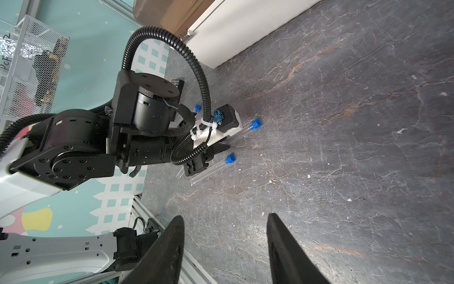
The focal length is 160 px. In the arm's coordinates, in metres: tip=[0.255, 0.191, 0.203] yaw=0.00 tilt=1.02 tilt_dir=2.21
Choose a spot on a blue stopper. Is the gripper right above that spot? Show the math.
Blue stopper: pixel (230, 159)
Where the gripper would land: (318, 206)
Error right in the picture ≈ -0.157 m
Error up in the picture ≈ 0.080 m
Picture right, in the arm's axes = (cos(yaw), sin(yaw)) = (cos(0.00), sin(0.00)) = (1.000, 0.000)
Picture up, in the arm's axes = (-sin(yaw), cos(yaw)) = (0.000, 1.000)
Move = error right × picture right + error up × picture up = -0.157 × (1.000, 0.000) + 0.080 × (0.000, 1.000) = (-0.157, 0.080) m
Goal = tip + move = (0.255, 0.191) + (-0.157, 0.080) = (0.098, 0.271) m
Distance to move = √((-0.157)² + 0.080²) = 0.176 m
Lined up (within 0.02 m)? 0.176 ≥ 0.02, so no
